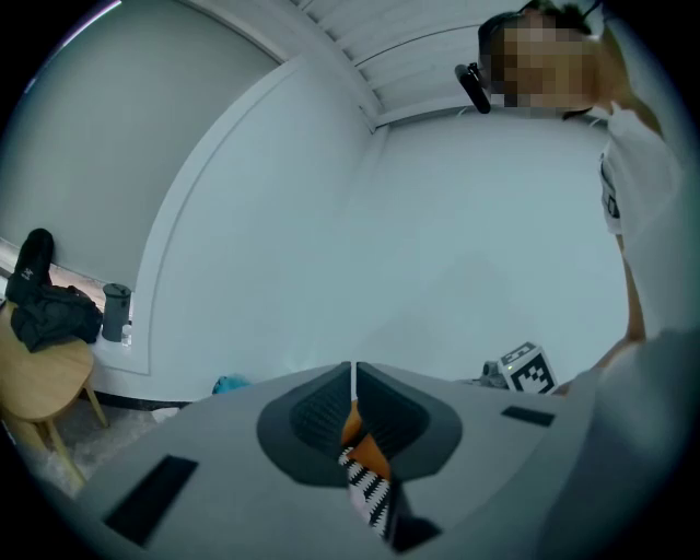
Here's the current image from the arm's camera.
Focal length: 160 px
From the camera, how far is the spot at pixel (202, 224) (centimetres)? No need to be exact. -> 59 centimetres
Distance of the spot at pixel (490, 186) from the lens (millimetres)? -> 692 millimetres
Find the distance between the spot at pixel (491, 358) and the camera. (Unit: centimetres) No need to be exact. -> 55 centimetres
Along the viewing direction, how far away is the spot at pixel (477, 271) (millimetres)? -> 674 millimetres
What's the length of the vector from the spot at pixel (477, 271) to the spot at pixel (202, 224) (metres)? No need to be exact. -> 1.31 metres
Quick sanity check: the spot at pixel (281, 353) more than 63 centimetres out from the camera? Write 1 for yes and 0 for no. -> 1
